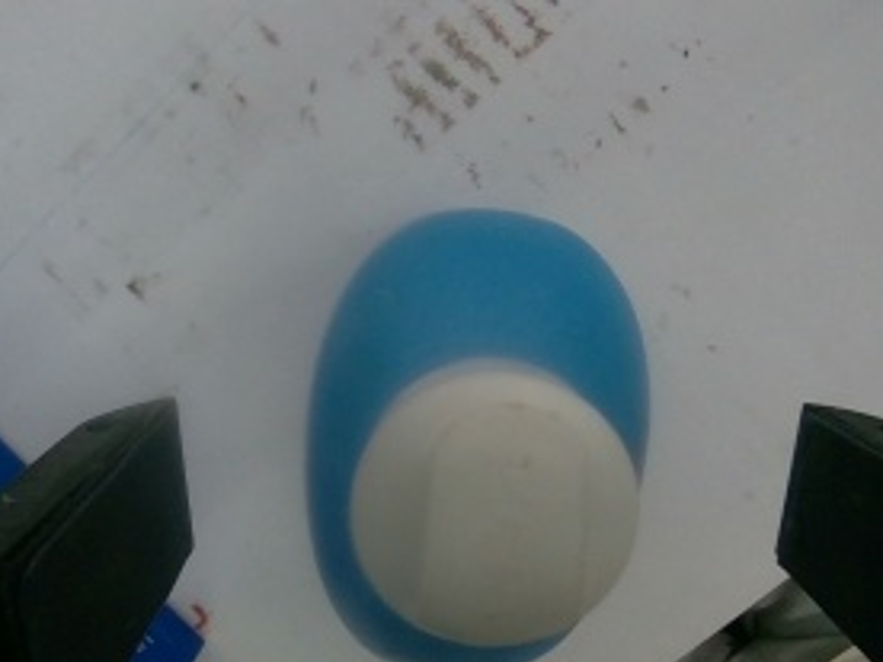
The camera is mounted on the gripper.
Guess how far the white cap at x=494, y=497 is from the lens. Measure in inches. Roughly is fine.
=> 3 inches from the camera.
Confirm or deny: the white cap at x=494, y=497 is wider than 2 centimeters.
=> Yes
